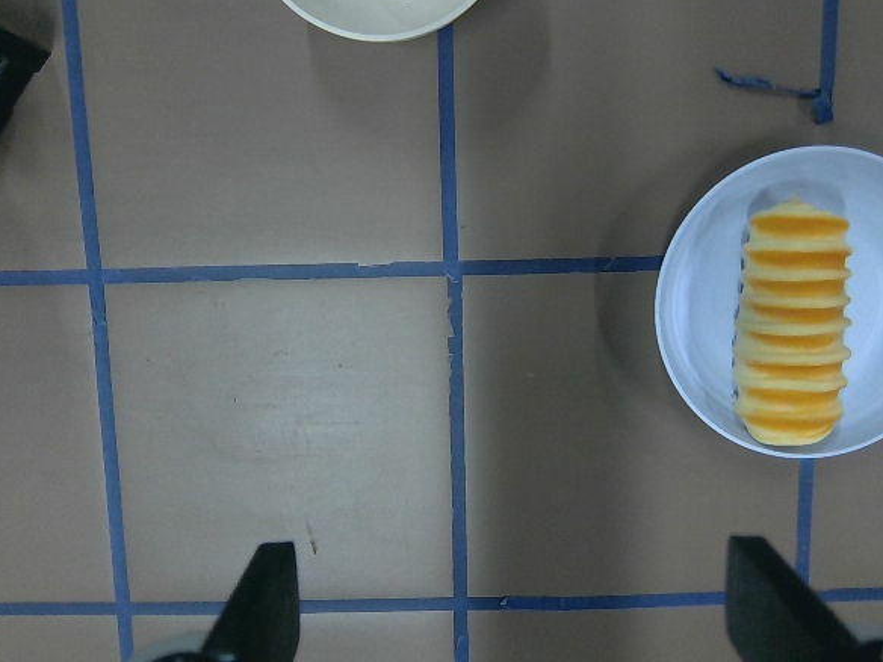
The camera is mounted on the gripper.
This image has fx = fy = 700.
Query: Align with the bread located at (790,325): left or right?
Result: right
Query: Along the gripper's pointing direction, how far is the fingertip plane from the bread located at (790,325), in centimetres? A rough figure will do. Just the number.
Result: 27
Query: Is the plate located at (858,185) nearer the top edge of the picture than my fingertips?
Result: yes
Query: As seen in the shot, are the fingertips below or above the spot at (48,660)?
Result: above
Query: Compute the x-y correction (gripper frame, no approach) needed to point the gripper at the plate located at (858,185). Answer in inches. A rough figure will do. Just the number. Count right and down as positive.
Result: [10, -4]
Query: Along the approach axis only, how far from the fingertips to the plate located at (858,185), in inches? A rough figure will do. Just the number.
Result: 12
